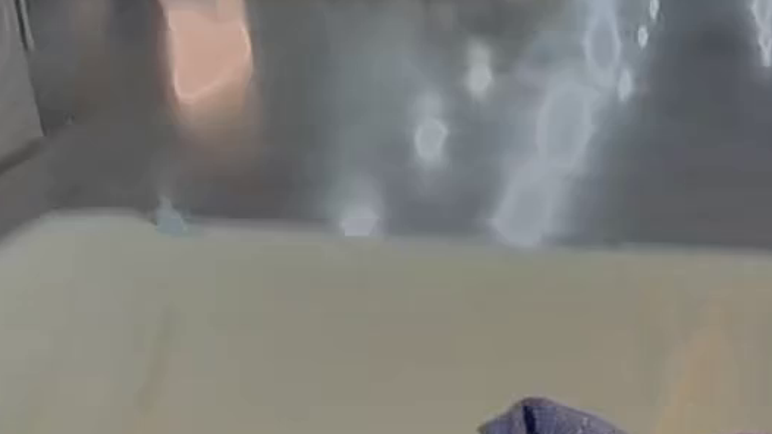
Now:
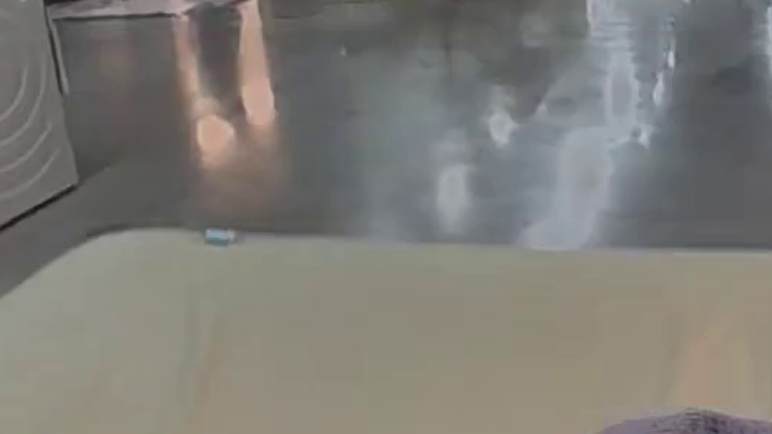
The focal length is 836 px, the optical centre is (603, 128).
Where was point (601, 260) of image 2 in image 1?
[577, 257]
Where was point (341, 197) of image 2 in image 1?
[314, 154]
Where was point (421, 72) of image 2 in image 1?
[400, 22]
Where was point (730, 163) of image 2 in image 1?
[712, 127]
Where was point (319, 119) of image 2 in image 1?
[295, 69]
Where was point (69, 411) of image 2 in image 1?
[8, 422]
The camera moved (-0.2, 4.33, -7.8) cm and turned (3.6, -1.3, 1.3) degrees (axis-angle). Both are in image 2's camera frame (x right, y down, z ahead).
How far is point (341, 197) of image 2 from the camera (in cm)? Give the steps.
Same point in image 1: (314, 154)
Lens distortion: too large to triangulate
Depth by eye ≈ 244.9 cm
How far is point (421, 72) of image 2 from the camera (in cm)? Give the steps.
Same point in image 1: (400, 22)
Lens distortion: small
Without the rotation = (400, 22) rotated by (-3.6, 1.3, -1.3) degrees = (419, 80)
Disparity in y = 80 - 72 = 8 px, too small to triangulate
Depth by eye ≈ 378.5 cm
